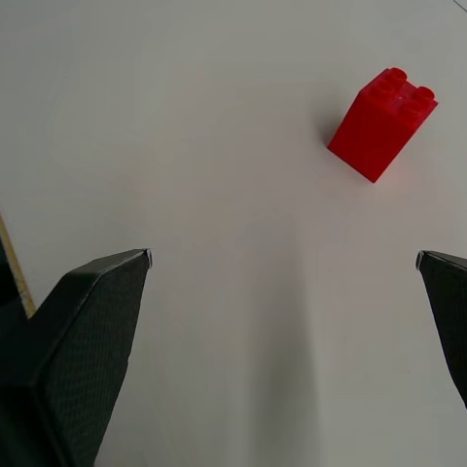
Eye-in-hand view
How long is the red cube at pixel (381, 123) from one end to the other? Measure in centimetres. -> 4.8
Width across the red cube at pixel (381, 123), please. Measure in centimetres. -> 3.2
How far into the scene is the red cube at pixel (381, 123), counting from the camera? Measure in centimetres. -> 17.9
